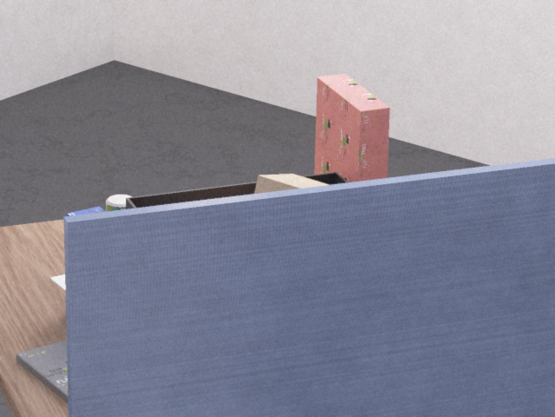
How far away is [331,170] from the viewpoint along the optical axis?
366.5cm

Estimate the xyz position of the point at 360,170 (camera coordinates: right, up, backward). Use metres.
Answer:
(0.148, 0.067, -3.549)

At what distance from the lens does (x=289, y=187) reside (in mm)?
3351

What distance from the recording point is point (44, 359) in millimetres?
3238

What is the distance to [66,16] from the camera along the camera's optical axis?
670.4 cm

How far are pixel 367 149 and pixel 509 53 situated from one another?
247.0 centimetres

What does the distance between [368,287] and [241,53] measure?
12.673ft

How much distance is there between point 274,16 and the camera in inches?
253.87

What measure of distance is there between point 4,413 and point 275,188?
57.26 inches

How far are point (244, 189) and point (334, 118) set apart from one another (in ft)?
0.73

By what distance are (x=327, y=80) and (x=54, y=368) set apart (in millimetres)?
807

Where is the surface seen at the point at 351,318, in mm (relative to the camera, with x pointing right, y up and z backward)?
(104, -154, -2788)

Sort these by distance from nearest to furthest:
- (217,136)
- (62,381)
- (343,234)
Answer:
(343,234) → (62,381) → (217,136)

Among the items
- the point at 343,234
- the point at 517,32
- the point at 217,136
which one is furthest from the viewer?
the point at 217,136

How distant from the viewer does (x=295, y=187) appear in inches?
131.73

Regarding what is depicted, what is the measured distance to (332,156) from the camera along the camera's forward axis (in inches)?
143.81

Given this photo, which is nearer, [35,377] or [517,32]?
[35,377]

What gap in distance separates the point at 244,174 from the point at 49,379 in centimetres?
284.6

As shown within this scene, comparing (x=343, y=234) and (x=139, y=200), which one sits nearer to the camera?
(x=343, y=234)

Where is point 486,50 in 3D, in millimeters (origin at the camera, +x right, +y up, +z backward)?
(630, 474, -5972)

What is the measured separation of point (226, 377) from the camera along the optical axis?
275.2 cm

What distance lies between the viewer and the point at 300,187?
335.0 centimetres

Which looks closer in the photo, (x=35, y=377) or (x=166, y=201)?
(x=35, y=377)
